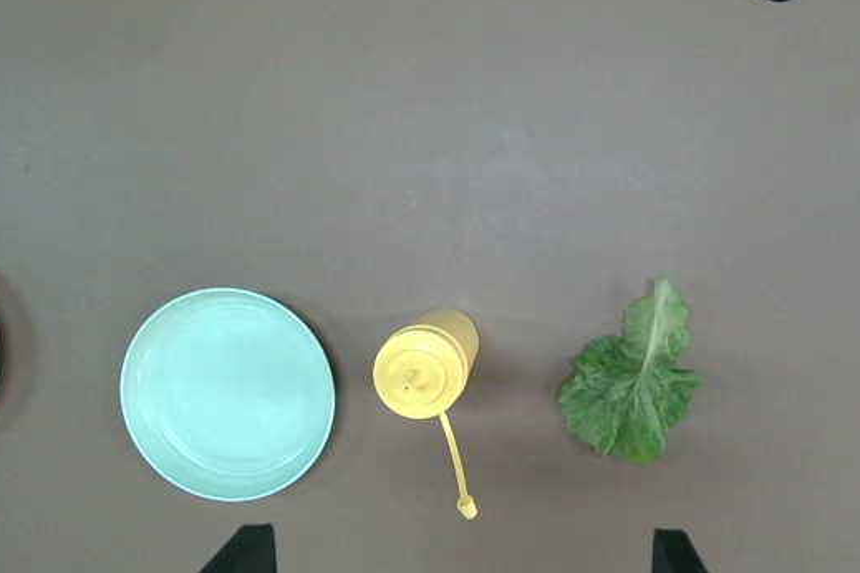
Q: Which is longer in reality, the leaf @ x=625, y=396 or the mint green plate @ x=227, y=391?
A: the mint green plate
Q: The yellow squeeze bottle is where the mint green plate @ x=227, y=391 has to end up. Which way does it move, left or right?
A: right
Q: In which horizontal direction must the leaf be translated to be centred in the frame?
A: left
